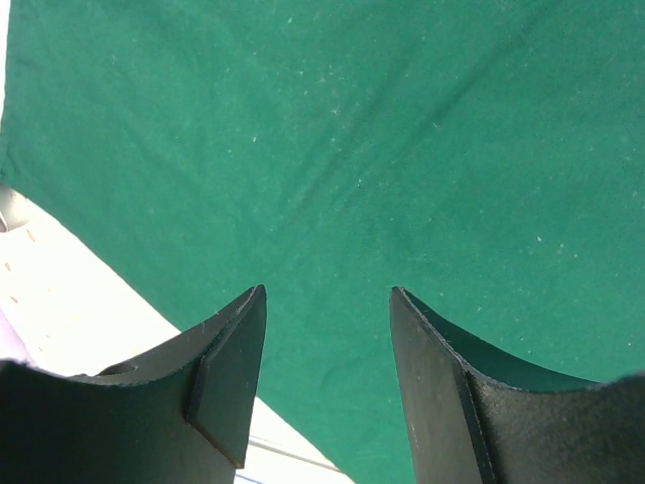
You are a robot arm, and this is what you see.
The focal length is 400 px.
Input: From this vantage point, how far off is the surface at <377, 41>, in centimetres?
Output: It's roughly 21.4 cm from the lens.
Input: Which one's nearer, the surface at <370, 417> or the surface at <338, 143>?
Output: Should be the surface at <338, 143>.
Input: Say the depth of the surface at <244, 41>. Use centimetres.
Output: The camera is 24.2 cm from the surface at <244, 41>.
Input: depth of the surface at <402, 371>
Use centimetres.
Output: It's about 12.3 cm away.
Input: Say which is more distant from the camera: the surface at <289, 288> or the surface at <25, 201>.
Output: The surface at <25, 201> is further away.
Input: Work out how far the surface at <370, 417> is from the surface at <338, 143>. Use centimetres.
Output: Approximately 25.6 cm.
Input: Give me the direct distance from the surface at <377, 41> to the surface at <25, 201>. Use centimetres.
Output: roughly 41.3 cm
